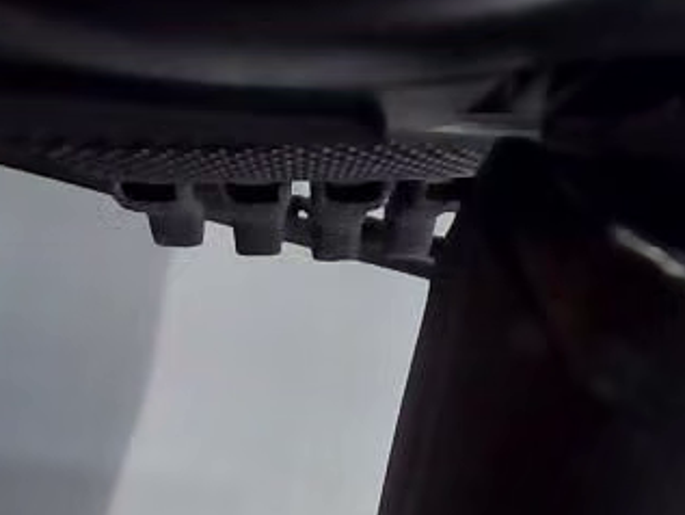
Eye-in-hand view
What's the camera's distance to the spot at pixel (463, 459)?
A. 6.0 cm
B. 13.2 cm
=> A
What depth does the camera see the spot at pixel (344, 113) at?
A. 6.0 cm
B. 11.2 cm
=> A
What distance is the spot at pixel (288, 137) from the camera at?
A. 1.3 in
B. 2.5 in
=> B
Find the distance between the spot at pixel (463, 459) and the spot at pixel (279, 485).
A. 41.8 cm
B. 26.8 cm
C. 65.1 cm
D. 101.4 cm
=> C
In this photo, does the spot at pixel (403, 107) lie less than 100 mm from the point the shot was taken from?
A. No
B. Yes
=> B
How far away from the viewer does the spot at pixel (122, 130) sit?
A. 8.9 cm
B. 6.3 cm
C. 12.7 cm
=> B
